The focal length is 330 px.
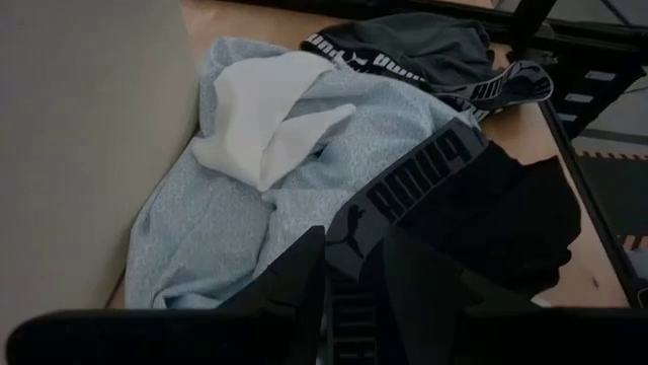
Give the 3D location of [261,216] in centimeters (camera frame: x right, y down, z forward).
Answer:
(-5.1, 2.4, 25.8)

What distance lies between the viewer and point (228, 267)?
9.10 inches

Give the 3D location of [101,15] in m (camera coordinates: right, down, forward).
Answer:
(-0.125, -0.095, 0.181)

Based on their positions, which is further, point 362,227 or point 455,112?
point 455,112

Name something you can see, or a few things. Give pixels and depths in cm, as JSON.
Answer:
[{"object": "light blue garment", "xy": [224, 212], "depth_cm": 26.1}]

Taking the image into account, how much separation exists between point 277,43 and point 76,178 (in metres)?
0.347

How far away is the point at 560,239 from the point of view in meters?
0.211

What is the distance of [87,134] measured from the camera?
183mm

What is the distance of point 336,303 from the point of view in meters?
0.193

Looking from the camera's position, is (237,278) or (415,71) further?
(415,71)

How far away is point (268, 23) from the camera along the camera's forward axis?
0.486 m

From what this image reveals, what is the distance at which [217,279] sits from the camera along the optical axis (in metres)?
0.211

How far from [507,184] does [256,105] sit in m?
0.223

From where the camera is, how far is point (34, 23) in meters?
0.143

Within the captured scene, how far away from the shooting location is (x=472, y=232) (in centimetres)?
19.5

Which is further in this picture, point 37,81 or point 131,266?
point 131,266

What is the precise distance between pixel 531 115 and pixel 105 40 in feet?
1.497

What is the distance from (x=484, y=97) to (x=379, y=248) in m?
0.284
